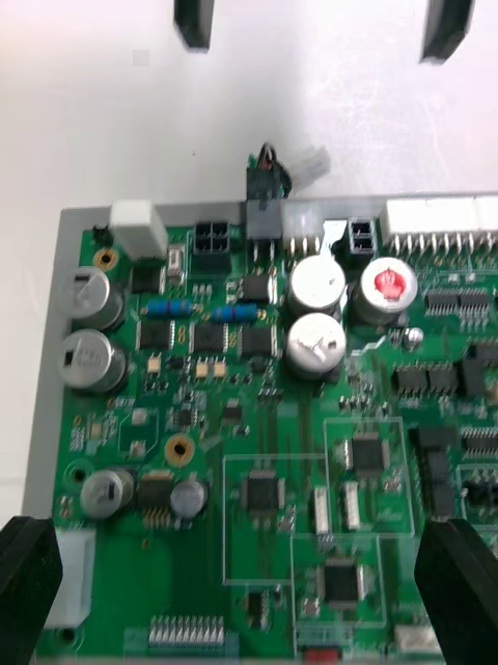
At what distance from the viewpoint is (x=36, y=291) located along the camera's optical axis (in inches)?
12.45

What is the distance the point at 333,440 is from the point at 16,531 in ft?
0.288

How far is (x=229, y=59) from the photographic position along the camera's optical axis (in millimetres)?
374

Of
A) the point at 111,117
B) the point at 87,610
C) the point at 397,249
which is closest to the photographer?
the point at 87,610

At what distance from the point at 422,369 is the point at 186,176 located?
0.273 metres

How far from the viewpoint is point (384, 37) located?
37.5 centimetres

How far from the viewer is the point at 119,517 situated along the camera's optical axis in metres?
0.125

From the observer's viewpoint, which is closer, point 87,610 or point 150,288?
point 87,610

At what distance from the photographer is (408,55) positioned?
14.45 inches

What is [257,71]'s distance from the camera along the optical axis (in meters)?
0.368

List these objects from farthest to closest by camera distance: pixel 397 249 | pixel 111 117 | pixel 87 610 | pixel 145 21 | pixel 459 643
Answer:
pixel 145 21 → pixel 111 117 → pixel 397 249 → pixel 87 610 → pixel 459 643

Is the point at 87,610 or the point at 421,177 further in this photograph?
the point at 421,177

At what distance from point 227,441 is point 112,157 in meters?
0.305

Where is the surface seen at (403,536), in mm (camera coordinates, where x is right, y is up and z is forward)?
(47, -60, 119)

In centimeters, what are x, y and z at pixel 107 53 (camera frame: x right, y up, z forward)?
(-12.9, 26.5, 38.2)

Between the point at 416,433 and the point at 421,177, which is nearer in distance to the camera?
the point at 416,433

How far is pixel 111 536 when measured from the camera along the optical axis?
4.86 inches

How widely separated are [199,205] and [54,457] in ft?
0.339

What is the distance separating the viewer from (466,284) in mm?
141

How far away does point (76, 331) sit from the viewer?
0.127 metres

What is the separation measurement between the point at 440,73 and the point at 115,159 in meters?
0.297

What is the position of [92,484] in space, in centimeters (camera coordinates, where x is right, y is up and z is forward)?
(-4.3, -4.3, 11.5)

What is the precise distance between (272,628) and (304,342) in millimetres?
82
